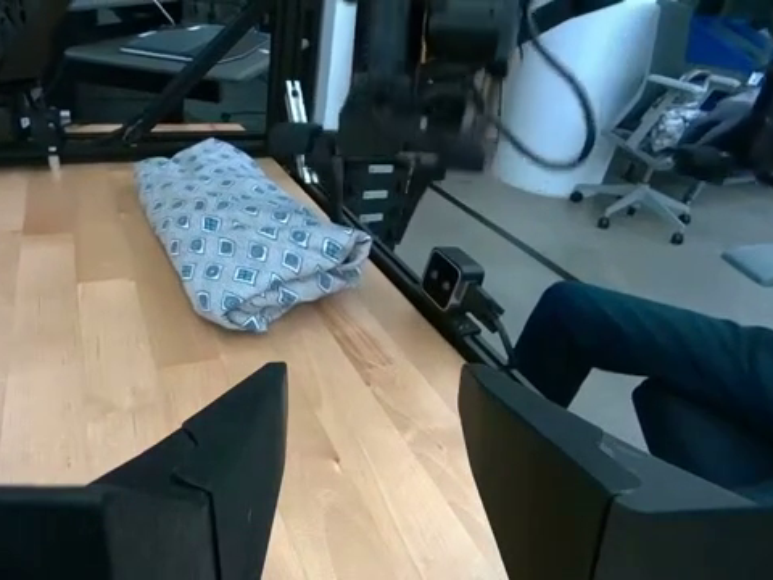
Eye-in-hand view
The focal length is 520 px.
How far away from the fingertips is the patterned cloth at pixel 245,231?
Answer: approx. 0.367m
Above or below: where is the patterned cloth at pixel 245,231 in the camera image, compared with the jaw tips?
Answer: above
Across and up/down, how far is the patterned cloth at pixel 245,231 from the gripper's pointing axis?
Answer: left by 0.079m; down by 0.048m
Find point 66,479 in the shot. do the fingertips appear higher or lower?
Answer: higher
